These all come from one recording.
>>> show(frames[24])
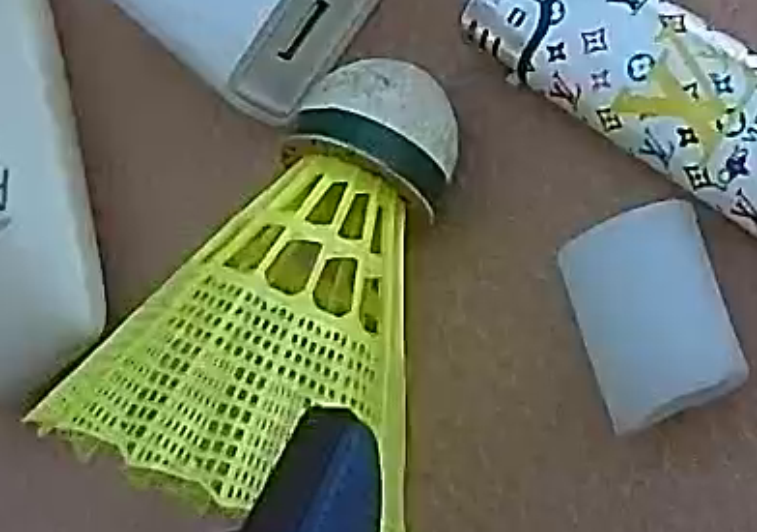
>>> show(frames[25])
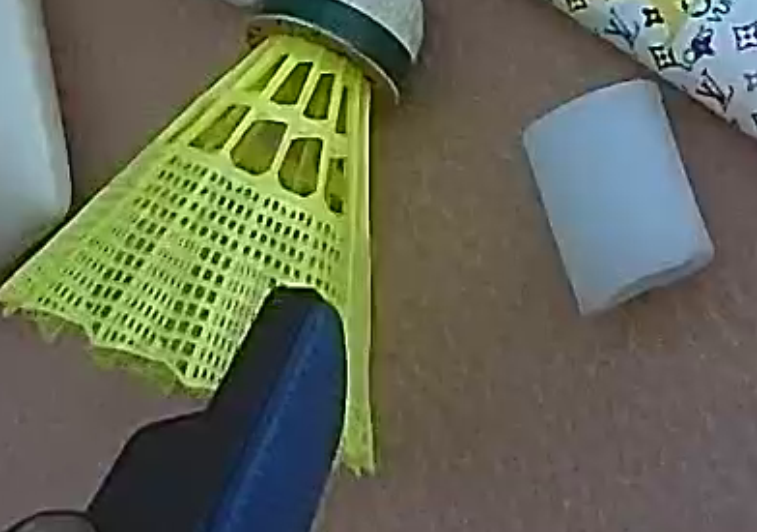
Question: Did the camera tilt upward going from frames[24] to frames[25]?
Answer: No

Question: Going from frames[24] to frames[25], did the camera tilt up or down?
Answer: Down

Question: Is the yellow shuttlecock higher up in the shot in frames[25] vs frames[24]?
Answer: Yes

